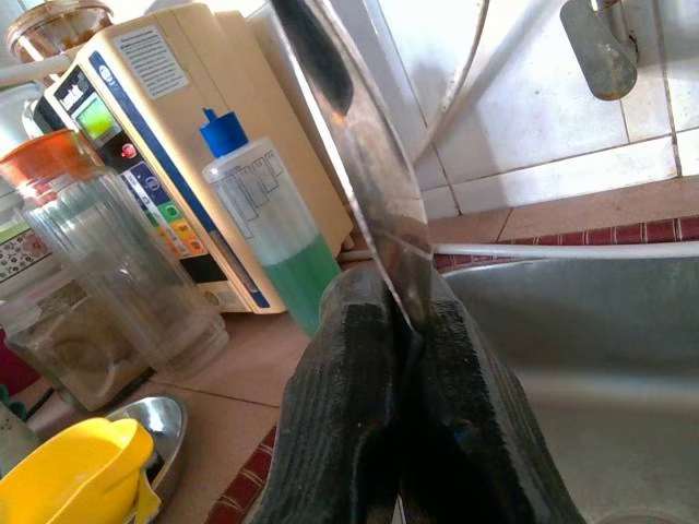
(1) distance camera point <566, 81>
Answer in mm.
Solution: 348
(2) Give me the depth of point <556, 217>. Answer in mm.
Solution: 378
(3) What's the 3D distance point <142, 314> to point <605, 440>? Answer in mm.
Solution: 429
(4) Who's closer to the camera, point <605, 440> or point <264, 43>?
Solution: point <605, 440>
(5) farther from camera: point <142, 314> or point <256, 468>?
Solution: point <142, 314>
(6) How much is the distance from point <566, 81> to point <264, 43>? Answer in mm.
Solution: 293
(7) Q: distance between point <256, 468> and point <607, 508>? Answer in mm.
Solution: 256
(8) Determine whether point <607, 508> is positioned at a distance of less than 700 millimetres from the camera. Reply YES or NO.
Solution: YES
